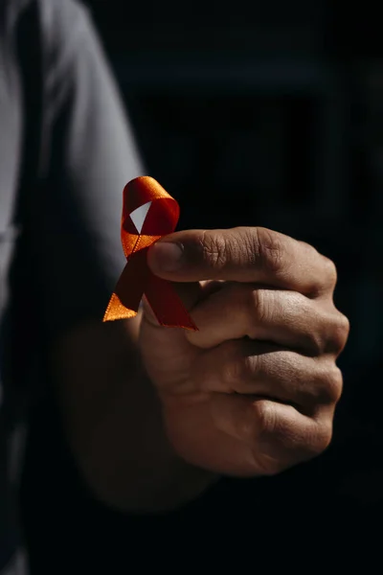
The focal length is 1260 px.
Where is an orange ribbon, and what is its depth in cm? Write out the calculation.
Location: (136, 243)
Edge pixels: (144, 176), (161, 324)
Span in pixels = √((161 − 144)² + (324 − 176)²) = 149 px
True span ≈ 5.3 cm
Distance from the camera = focal length × true span ÷ span in pixels = 1260 × 5.3 ÷ 149 = 44.8 cm
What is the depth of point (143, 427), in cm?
59.5
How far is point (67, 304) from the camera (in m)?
0.608
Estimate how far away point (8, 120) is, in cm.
58.0
